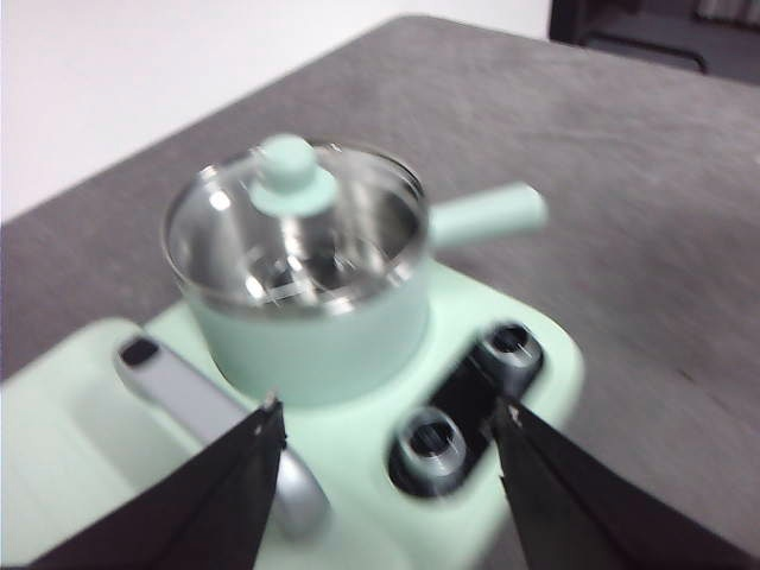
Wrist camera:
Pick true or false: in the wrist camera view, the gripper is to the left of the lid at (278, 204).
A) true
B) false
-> B
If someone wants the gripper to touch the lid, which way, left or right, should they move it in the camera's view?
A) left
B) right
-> A
